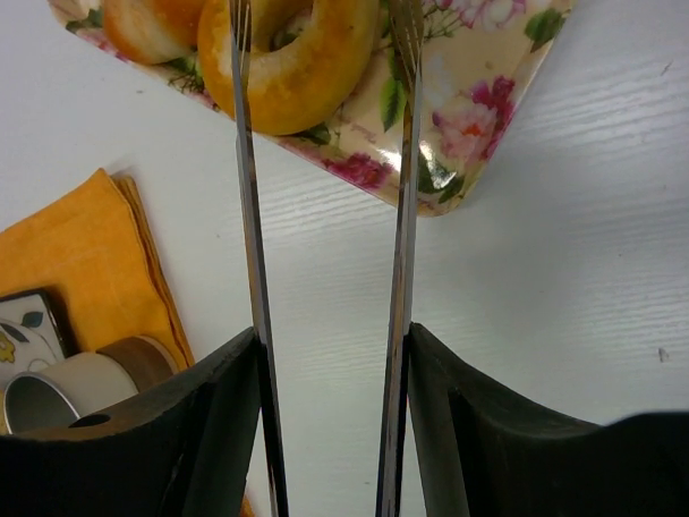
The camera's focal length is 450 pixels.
- If I push the floral tray at (x=486, y=45) from its left side, will it move toward the centre or away from the centre of the photo?
- away from the centre
- If a printed copy of the photo were rotated by 180 degrees once, where would the floral tray at (x=486, y=45) be, left or right?
- left
